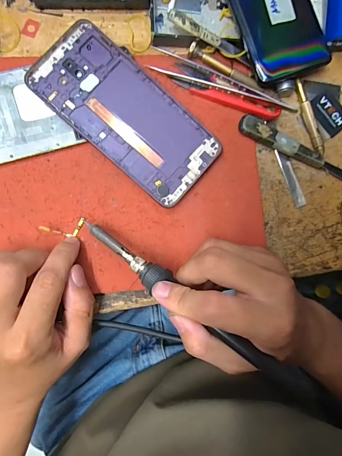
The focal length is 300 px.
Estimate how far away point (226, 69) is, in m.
0.256
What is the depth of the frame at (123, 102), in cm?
25.1
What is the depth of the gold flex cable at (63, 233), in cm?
24.6
